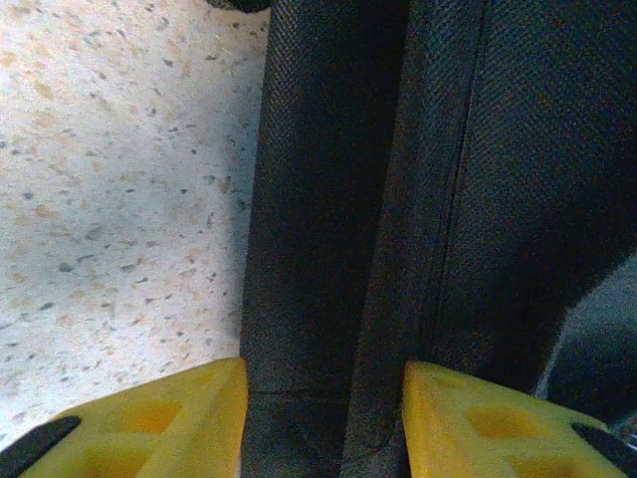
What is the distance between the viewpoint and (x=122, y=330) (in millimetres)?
118

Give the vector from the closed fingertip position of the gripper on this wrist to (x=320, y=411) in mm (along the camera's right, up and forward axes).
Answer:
(0, -25, 39)

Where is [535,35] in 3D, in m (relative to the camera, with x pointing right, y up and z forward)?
(0.051, 0.048, 0.090)

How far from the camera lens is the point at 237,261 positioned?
0.455 ft

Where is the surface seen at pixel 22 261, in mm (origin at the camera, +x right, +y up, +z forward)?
(-77, -6, 100)

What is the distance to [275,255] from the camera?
4.64 inches

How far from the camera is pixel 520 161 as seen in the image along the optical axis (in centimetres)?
9.7

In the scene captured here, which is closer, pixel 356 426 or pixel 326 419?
pixel 356 426

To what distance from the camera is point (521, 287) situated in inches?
3.93

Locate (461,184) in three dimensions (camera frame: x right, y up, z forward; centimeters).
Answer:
(3.6, 1.3, 9.7)

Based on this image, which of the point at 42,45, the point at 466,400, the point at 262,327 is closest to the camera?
the point at 466,400

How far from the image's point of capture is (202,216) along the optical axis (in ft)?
0.42

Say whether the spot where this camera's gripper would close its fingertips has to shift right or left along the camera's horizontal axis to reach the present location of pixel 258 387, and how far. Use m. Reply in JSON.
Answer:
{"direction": "left", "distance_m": 0.022}

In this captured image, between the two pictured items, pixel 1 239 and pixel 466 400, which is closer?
pixel 466 400

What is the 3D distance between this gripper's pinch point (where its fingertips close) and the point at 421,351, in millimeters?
26

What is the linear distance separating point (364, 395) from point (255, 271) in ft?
0.17

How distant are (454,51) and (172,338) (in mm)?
117

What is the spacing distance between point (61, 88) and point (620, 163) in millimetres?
145

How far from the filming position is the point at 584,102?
9.4 cm

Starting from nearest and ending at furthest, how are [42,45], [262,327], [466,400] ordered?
[466,400] → [42,45] → [262,327]

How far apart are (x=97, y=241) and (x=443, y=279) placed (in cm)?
9.5

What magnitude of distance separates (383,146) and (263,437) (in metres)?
0.10

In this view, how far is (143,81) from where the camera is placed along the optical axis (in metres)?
0.11

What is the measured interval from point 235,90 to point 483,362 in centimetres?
11.1

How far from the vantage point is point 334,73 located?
105 millimetres

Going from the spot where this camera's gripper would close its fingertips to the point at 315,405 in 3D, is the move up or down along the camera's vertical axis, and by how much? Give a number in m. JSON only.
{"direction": "down", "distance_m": 0.023}
